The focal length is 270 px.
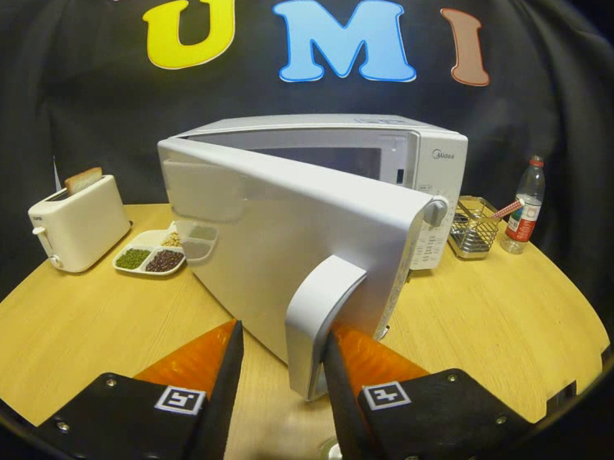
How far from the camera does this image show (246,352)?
0.923ft

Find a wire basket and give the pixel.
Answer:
(472, 233)

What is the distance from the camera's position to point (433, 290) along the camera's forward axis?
14.52 inches

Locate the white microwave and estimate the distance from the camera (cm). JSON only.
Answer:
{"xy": [438, 157], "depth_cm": 29.2}

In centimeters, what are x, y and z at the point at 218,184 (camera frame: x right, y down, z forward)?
(-6.8, -4.0, 19.7)

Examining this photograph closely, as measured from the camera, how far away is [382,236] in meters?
0.112

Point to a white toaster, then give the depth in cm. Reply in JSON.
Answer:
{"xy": [78, 223], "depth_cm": 37.0}

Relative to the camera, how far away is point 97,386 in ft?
0.180

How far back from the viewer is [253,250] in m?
0.196

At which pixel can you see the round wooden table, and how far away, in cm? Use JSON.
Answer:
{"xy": [74, 338], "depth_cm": 25.4}

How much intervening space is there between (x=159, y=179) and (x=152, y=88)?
1.039 feet

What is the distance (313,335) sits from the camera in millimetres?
120

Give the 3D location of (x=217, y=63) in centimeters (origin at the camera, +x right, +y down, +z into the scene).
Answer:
(-22.2, -50.0, 54.3)

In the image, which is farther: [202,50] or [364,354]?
[202,50]

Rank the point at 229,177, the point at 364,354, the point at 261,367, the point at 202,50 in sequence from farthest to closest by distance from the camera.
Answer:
1. the point at 202,50
2. the point at 261,367
3. the point at 229,177
4. the point at 364,354

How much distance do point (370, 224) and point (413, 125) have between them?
0.308 m

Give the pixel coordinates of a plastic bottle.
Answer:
(529, 210)

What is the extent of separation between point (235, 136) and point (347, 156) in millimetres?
145

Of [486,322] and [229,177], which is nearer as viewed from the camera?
[229,177]

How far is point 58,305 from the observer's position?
11.93 inches

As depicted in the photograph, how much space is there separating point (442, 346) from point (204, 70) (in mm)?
829

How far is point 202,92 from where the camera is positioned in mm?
585
